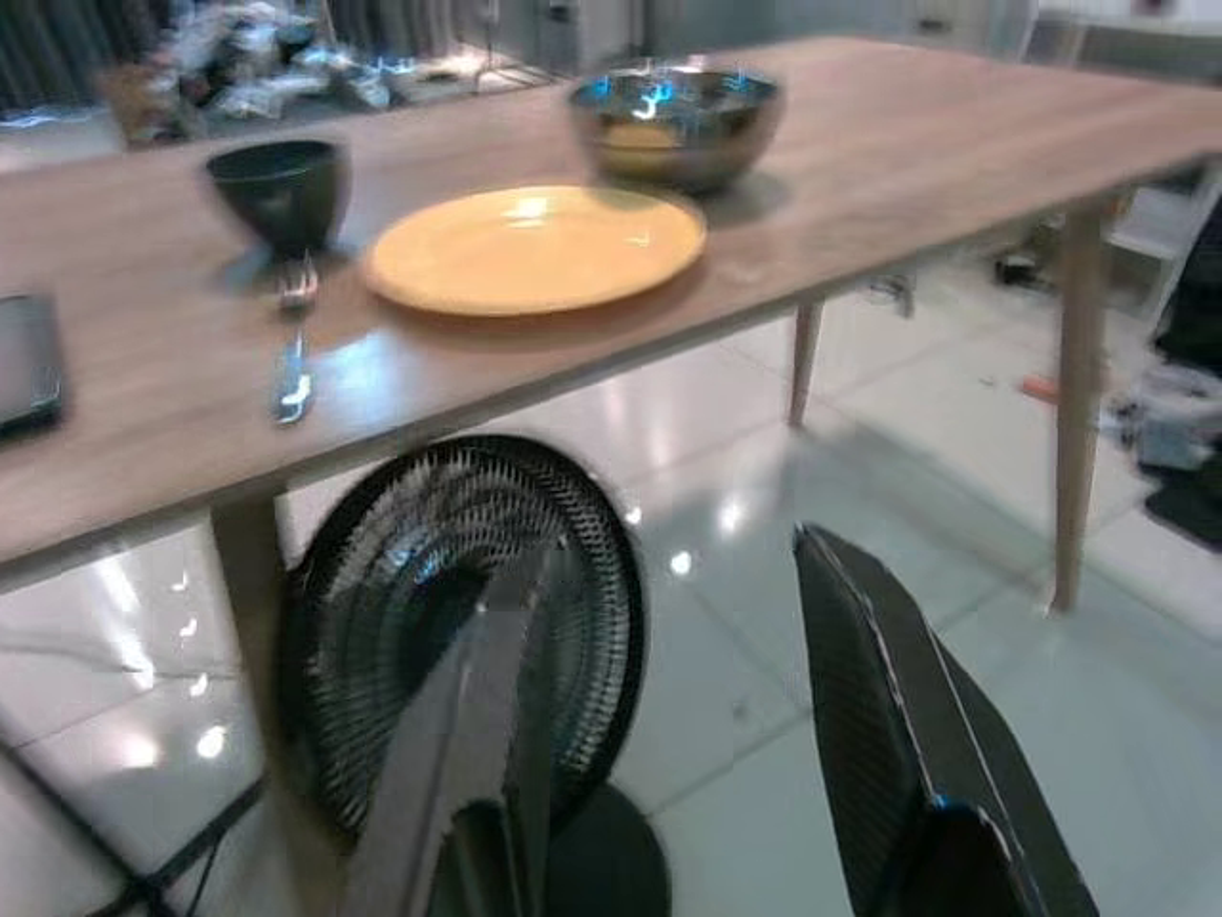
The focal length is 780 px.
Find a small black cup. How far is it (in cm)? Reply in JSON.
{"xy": [279, 190], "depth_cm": 45.6}
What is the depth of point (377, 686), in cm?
48.0
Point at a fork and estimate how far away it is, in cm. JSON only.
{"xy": [291, 362], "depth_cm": 38.8}
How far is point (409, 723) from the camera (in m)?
0.077
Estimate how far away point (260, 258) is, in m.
0.499
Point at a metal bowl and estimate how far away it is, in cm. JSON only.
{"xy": [674, 119], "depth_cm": 51.5}
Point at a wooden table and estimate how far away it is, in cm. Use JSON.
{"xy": [860, 174], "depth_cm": 58.4}
